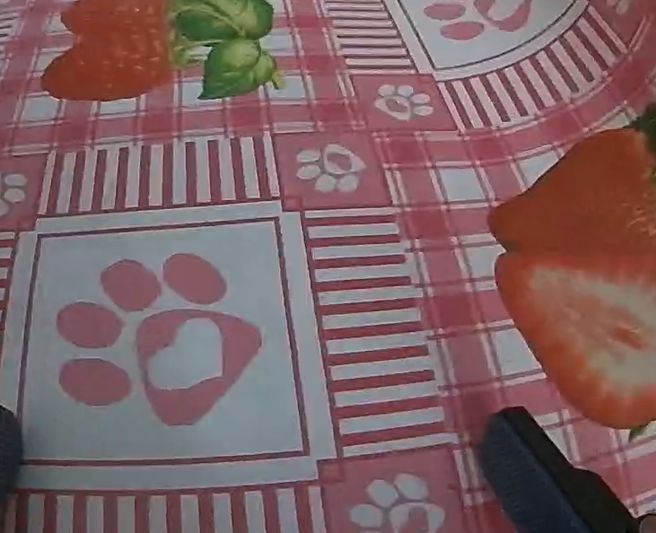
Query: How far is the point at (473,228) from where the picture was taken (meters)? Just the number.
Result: 0.148
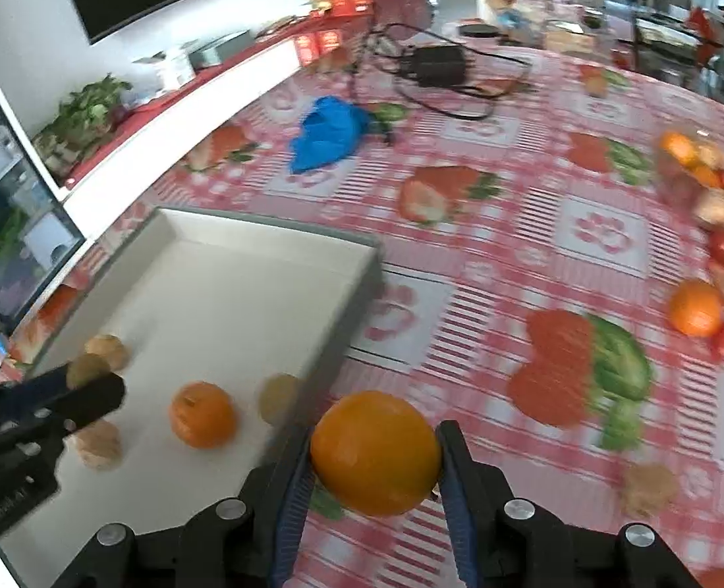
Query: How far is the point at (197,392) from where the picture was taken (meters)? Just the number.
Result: 0.189
